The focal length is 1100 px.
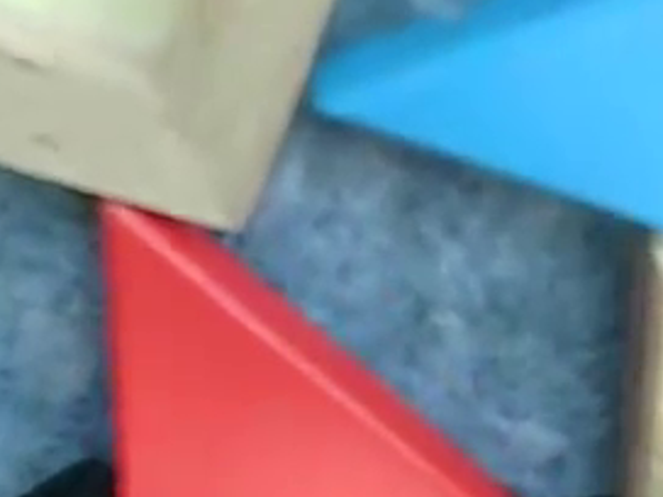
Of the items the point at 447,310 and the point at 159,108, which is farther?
the point at 447,310

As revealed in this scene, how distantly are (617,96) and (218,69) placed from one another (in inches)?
1.11

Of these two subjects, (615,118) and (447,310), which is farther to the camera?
(447,310)

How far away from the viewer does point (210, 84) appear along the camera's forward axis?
0.079 meters

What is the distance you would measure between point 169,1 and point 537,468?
59mm

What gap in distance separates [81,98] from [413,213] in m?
0.031

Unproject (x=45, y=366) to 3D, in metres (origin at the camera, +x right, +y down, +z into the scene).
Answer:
(-0.027, 0.011, 0.102)

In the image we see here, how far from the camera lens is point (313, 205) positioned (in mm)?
94

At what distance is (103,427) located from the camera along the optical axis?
0.346ft

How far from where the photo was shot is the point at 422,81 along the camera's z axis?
79 millimetres

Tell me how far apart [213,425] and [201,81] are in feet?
0.107

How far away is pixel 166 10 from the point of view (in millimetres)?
82

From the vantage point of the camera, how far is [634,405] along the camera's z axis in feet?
0.336

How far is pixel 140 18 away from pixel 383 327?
3.6 cm

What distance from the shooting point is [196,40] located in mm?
78

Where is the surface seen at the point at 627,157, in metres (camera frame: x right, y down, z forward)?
(0.021, -0.007, 0.082)

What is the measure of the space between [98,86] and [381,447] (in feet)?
0.135

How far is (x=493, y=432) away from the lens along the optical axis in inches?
4.23

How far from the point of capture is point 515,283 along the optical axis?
9.9 cm

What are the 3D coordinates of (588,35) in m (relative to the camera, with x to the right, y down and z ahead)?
(0.017, -0.014, 0.077)
